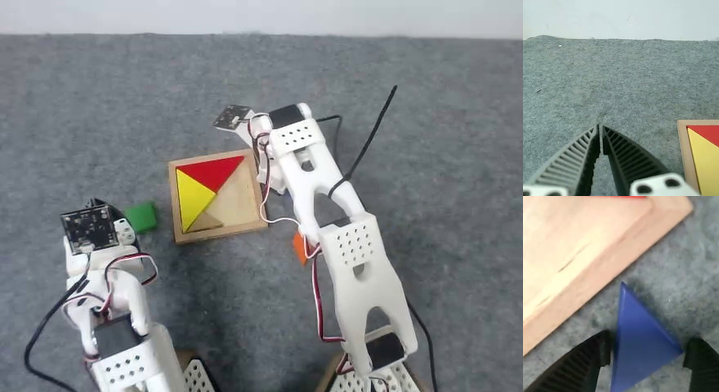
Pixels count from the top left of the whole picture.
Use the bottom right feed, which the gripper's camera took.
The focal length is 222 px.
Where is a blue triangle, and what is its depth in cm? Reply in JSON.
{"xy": [638, 341], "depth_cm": 10.8}
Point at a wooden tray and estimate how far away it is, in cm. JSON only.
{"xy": [613, 267], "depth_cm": 9.2}
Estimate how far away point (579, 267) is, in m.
0.099
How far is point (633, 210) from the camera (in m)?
0.087
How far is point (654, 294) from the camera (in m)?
0.107
